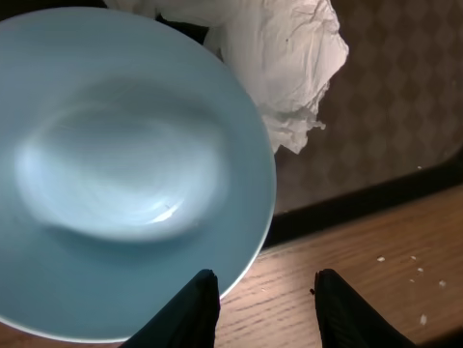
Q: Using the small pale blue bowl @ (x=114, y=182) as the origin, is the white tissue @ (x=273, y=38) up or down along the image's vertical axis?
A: up
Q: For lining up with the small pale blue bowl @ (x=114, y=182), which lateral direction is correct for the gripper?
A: left
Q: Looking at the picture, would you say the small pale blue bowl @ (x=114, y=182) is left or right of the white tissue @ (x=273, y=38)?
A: left
